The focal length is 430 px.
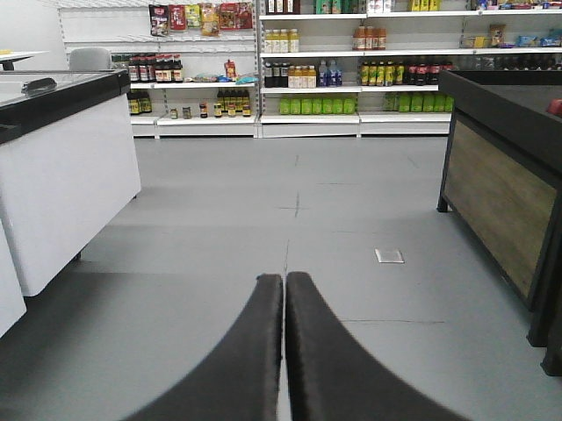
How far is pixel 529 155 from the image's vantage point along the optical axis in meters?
1.447

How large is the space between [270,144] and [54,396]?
2797 mm

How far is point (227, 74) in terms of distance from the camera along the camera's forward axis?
4163 mm

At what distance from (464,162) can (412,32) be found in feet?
7.725

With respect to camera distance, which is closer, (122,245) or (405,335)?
(405,335)

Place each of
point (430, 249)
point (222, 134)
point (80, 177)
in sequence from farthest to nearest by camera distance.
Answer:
point (222, 134)
point (430, 249)
point (80, 177)

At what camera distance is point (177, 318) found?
161.4 cm

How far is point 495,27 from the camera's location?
12.581 feet

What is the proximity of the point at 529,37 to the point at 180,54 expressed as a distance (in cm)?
316.1

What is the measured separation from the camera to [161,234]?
2.253 metres

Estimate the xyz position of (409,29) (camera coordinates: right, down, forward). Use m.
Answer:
(1.186, -1.522, 3.955)

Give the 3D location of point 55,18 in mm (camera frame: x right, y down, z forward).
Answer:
(-2059, -1655, 4060)

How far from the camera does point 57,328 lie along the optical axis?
1.587m

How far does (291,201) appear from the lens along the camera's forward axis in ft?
8.621

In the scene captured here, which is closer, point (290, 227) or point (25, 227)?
point (25, 227)

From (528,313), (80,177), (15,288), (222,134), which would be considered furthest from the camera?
(222,134)

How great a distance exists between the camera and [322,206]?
2548 millimetres

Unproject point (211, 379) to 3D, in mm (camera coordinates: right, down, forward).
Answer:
(-11, 29, 70)

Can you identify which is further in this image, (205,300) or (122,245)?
(122,245)

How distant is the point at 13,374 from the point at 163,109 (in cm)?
331.5

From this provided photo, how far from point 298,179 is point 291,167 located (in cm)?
28.0

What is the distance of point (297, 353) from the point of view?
91 millimetres

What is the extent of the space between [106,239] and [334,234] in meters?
1.153
